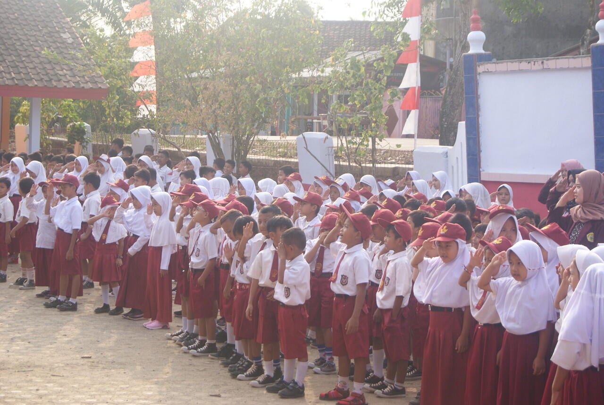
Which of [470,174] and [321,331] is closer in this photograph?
[321,331]

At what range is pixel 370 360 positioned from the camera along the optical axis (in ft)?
21.7

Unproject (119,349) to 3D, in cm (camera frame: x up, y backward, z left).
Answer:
(-144, -703, 179)

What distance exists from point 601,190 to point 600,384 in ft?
7.99

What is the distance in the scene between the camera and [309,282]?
571cm

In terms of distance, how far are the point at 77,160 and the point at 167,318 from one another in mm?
4816

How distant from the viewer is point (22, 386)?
5.79 metres

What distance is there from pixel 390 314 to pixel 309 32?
8910 millimetres

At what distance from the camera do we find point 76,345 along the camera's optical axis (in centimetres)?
709

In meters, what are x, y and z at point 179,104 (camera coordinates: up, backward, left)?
(2.00, -14.65, 2.51)

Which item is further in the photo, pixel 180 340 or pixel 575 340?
pixel 180 340

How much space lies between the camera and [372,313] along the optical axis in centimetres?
604

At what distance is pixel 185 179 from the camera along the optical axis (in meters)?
9.52

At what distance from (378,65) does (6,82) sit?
7839 millimetres

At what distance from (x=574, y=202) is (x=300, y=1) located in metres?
8.25

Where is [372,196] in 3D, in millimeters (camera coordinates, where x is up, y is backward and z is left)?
(74, -8625, -843)

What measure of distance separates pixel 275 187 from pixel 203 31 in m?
5.39

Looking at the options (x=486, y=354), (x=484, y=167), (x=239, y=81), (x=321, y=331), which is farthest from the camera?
(x=239, y=81)

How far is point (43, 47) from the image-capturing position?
16500 millimetres

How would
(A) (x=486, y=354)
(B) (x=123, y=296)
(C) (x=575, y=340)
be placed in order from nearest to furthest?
(C) (x=575, y=340) < (A) (x=486, y=354) < (B) (x=123, y=296)

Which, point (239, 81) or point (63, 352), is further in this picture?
point (239, 81)

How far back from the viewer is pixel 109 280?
8297 millimetres

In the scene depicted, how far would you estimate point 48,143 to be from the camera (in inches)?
778
